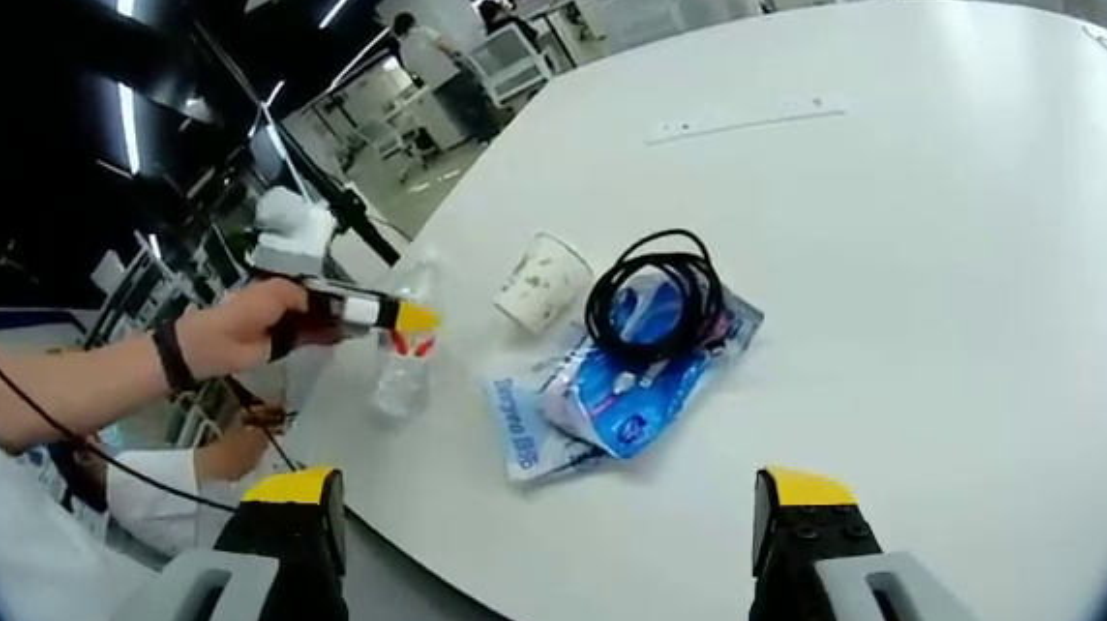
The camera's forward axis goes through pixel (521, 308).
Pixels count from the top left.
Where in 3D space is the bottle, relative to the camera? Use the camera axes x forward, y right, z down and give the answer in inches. (16.6, -6.1, 4.5)
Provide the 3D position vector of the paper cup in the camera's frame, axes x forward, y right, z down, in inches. (14.3, 0.5, -0.6)
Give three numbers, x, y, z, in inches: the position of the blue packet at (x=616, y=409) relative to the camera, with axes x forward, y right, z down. (10.4, 2.1, 3.1)
